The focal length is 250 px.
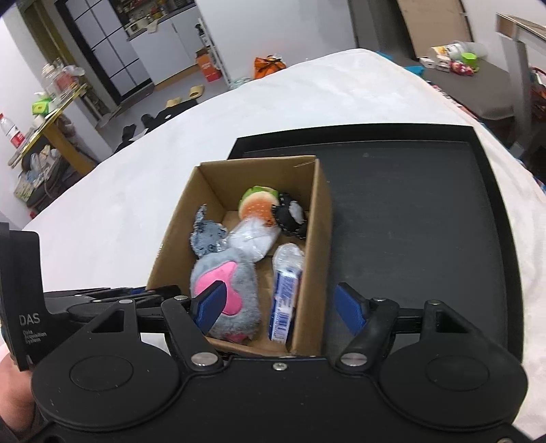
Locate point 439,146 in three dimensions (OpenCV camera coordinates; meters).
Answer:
(0.260, -0.127, 0.340)

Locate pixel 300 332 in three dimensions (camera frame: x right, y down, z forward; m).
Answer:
(0.016, 0.079, 0.176)

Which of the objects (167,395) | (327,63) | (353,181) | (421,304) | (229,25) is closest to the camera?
(167,395)

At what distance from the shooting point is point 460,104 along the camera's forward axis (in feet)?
1.405

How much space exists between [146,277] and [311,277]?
0.300 meters

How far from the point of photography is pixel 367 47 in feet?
4.406

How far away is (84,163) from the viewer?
1.039 meters

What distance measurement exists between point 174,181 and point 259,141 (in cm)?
19.8

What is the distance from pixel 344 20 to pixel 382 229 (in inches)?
67.52

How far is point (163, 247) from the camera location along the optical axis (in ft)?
0.811

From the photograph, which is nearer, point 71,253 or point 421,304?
point 421,304

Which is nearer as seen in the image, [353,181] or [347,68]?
[353,181]

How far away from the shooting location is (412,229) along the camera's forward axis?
0.292m

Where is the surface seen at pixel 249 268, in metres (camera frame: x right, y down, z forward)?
(-0.029, 0.041, 0.240)

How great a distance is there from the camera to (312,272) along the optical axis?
0.212m

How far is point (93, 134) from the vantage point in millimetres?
1475

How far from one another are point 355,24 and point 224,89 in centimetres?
109.3

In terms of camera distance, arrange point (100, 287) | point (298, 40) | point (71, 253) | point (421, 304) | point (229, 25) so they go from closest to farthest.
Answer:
point (421, 304)
point (100, 287)
point (71, 253)
point (229, 25)
point (298, 40)

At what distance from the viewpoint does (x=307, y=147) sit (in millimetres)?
417

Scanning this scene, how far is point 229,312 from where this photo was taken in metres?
0.223

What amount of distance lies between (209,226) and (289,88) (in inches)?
17.38

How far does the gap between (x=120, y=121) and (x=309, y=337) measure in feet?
9.705

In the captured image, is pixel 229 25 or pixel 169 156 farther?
pixel 229 25
